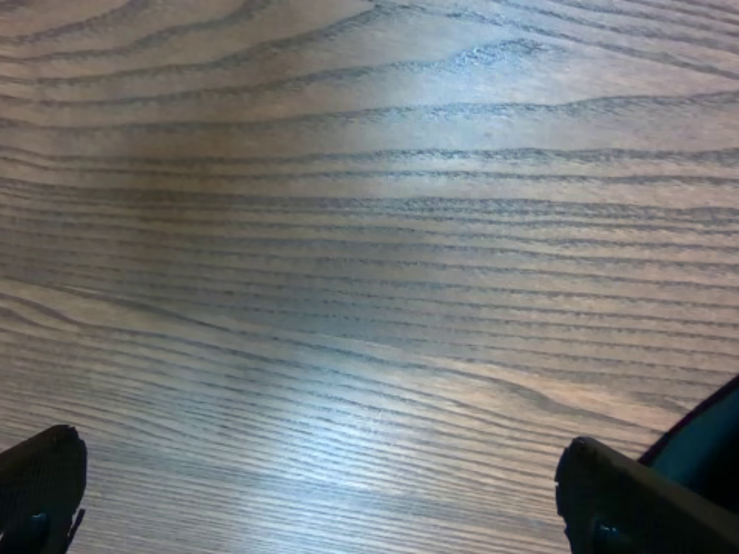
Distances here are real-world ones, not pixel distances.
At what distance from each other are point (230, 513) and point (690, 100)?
248mm

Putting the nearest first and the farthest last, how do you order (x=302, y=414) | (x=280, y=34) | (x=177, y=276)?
(x=280, y=34), (x=177, y=276), (x=302, y=414)

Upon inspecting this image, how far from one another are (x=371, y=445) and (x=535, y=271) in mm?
100

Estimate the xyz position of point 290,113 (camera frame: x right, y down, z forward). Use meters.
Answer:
(-0.028, -0.057, 0.172)

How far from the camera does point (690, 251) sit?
199 mm

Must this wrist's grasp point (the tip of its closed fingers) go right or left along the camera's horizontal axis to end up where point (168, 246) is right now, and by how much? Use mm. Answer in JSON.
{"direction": "left", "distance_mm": 67}

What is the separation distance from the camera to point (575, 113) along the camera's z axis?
0.18 meters

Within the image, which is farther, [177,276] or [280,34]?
[177,276]

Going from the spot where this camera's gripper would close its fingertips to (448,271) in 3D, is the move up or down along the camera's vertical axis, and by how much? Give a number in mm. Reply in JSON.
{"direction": "up", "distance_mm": 36}

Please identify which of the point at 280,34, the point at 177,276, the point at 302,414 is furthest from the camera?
the point at 302,414

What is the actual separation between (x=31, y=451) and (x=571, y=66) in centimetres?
18.5

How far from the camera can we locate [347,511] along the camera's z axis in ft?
0.75

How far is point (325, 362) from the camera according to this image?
0.20m

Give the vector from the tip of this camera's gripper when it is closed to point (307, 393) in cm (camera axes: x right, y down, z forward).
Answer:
(-1.7, 1.5, 11.3)

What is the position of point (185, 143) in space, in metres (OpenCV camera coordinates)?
(-0.065, -0.047, 0.172)

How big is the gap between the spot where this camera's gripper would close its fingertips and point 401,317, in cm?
10.8

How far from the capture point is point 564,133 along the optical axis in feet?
0.59

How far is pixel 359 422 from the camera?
0.702 ft

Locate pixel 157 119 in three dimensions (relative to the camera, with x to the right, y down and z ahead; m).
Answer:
(-0.074, -0.055, 0.169)

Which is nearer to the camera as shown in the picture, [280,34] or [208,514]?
[280,34]

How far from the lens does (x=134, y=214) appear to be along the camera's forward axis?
0.18m

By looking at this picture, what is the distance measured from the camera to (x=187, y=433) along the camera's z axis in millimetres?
211

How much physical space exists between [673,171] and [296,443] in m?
0.18

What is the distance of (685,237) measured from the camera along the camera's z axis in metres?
0.20

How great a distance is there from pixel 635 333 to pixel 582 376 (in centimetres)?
2.6

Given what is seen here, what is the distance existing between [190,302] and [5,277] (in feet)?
0.24

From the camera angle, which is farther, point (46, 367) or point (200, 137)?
point (46, 367)
